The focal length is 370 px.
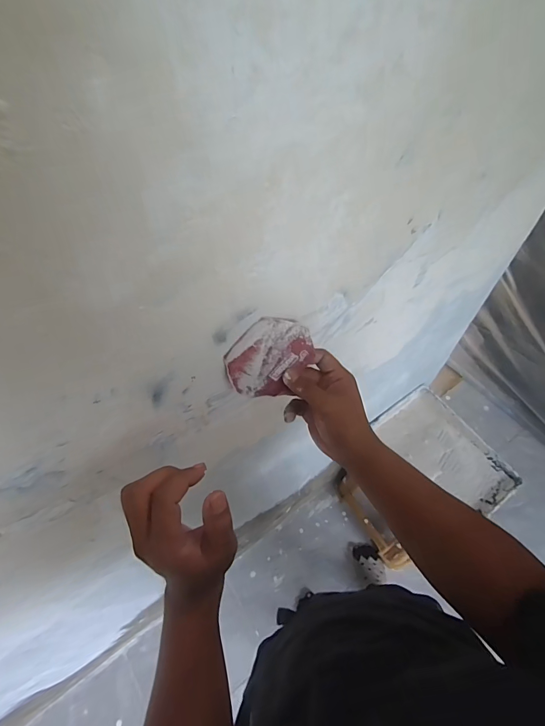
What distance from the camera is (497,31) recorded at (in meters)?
0.28

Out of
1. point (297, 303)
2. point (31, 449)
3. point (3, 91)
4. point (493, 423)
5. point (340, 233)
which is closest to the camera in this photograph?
point (3, 91)

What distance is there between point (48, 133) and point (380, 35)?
0.667 feet

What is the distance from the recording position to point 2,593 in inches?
17.09

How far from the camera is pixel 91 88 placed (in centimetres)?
16.5

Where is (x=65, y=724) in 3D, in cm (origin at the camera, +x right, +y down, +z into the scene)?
(-63.4, 110.7, 114.5)

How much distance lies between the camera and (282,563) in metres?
1.32

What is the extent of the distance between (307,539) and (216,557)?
3.824ft

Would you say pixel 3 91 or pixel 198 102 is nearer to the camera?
pixel 3 91

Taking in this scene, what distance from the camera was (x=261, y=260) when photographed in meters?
0.31

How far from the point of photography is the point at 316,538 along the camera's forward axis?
4.448ft

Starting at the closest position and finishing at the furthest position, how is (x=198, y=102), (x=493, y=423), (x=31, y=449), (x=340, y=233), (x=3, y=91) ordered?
(x=3, y=91)
(x=198, y=102)
(x=31, y=449)
(x=340, y=233)
(x=493, y=423)

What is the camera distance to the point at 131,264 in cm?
23.4

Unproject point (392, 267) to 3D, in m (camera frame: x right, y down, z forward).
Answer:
(0.145, -0.115, 0.453)

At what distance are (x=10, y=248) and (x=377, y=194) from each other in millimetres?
287

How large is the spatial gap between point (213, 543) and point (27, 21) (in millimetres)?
320

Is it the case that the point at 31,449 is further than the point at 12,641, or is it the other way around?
the point at 12,641

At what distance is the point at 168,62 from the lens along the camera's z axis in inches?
6.94

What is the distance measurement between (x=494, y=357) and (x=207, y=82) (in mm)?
1389

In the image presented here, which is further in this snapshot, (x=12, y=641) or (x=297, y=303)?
(x=12, y=641)

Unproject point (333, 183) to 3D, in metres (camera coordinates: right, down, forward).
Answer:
(0.048, -0.141, 0.295)

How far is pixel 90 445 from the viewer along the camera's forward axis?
345 millimetres

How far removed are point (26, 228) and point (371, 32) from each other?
229 millimetres
